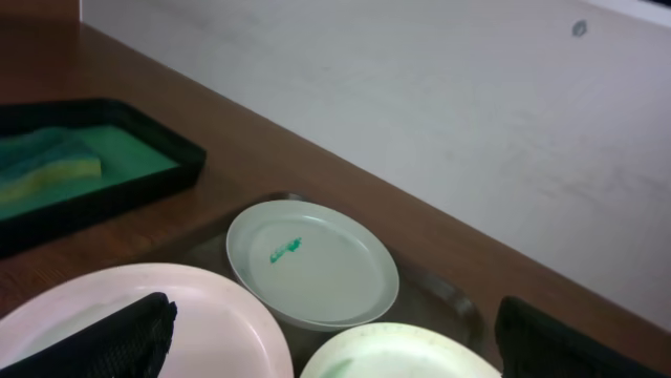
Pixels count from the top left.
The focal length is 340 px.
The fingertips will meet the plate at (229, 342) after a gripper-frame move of three inches to the left, six inches down and five inches forward.
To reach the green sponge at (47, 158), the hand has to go left.
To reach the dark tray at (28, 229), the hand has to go left.
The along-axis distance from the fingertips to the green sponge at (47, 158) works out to ten inches.
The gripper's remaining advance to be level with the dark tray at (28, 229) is six inches.
